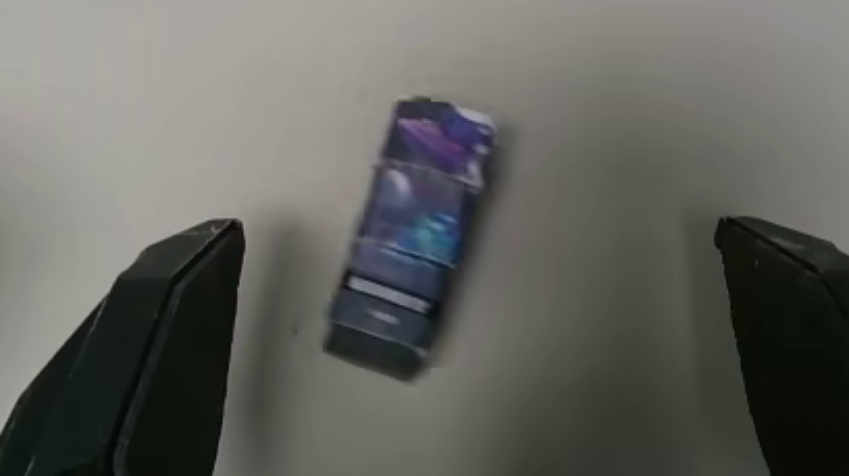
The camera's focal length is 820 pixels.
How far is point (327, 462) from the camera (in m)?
0.135
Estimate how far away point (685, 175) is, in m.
0.147
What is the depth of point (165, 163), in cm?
14.7
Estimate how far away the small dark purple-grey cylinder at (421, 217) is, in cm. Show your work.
Real size ≈ 4.6 cm
Edge pixels: (372, 371), (457, 106)
Size in pixels = √((457 - 372)² + (371 - 106)²) = 278 px
Distance = focal length × real size / size in pixels = 820 × 4.6 / 278 = 13.6 cm
